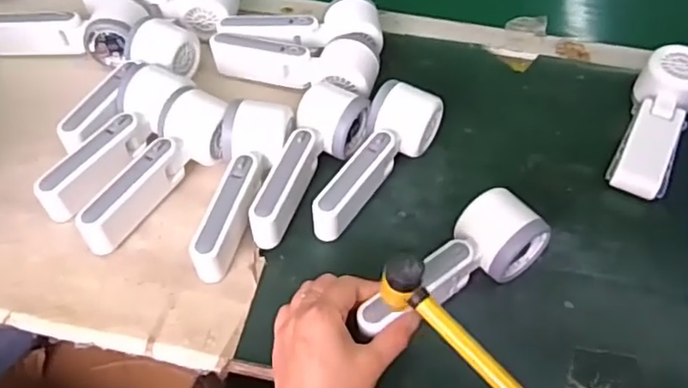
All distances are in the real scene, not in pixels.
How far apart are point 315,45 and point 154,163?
219 mm

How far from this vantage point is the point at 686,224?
1.699 ft

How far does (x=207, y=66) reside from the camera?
637mm

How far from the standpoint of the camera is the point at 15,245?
1.611 feet

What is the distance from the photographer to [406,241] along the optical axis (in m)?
0.509

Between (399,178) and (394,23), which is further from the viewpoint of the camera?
(394,23)

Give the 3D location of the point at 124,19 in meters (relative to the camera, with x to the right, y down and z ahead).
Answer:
(-0.218, -0.174, 0.605)

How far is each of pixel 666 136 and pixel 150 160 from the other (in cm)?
45.7

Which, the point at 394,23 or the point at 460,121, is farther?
the point at 394,23

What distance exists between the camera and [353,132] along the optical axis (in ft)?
1.818

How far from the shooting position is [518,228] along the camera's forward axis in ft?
1.519

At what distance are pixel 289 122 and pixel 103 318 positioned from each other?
22.0 cm

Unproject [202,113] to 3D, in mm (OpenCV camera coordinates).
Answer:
(-124, -70, 533)

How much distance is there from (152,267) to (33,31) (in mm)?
307

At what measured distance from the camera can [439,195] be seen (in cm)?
54.9

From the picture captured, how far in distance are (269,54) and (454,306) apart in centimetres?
30.2

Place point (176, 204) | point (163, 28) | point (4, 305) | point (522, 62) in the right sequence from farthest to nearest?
1. point (522, 62)
2. point (163, 28)
3. point (176, 204)
4. point (4, 305)

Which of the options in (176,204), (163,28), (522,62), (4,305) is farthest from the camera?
(522,62)

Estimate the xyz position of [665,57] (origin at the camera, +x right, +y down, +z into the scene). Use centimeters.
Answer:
(31.1, -13.1, 58.9)

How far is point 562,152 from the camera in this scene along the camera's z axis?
588 mm

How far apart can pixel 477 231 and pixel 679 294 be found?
17.9 centimetres

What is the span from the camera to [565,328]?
1.530 feet

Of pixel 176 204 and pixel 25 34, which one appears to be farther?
pixel 25 34
